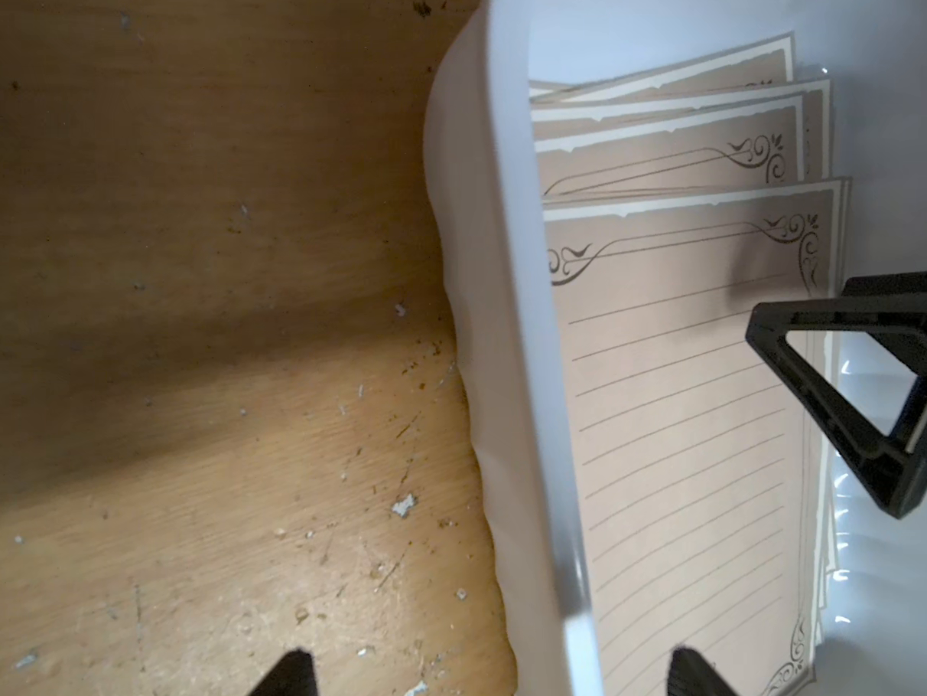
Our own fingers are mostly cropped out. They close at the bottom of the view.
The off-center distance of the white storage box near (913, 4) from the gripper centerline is one hundred fifty-three millimetres to the right.
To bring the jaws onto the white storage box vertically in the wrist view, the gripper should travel one hundred eighteen millimetres up.
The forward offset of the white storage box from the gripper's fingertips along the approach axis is one hundred fifty-five millimetres.
